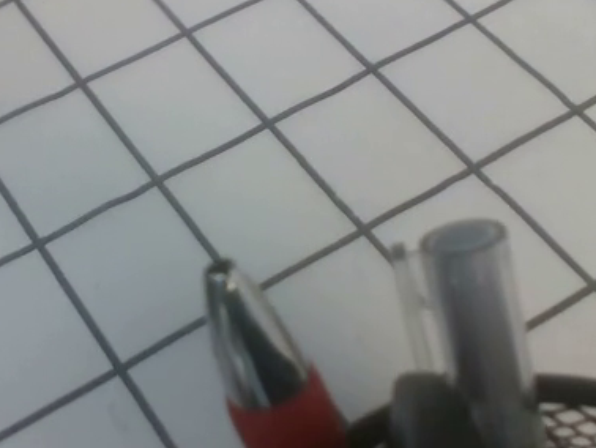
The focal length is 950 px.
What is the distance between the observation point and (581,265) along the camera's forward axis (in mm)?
267

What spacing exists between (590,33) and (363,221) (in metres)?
0.10

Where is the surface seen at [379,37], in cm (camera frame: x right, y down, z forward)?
(2.6, -6.0, 31.6)

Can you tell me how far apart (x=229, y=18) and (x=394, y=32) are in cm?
5.4

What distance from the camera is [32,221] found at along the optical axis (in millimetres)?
270

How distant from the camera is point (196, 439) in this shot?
233 mm

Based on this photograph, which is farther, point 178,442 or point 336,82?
point 336,82

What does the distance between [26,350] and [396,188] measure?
0.376ft

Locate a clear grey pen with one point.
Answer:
[472,305]

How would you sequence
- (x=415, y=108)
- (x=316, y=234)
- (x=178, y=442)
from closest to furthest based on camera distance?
(x=178, y=442) → (x=316, y=234) → (x=415, y=108)

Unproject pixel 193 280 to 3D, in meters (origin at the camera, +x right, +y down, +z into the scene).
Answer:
(-0.029, 0.015, 0.260)

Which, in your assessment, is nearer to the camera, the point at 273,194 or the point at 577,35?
the point at 273,194

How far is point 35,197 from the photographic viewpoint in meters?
0.28

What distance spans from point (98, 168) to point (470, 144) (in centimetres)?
11.1

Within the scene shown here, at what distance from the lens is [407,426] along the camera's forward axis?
102 mm

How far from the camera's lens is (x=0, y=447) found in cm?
23.0

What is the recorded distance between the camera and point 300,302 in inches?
10.13

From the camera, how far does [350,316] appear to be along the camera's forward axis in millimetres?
255
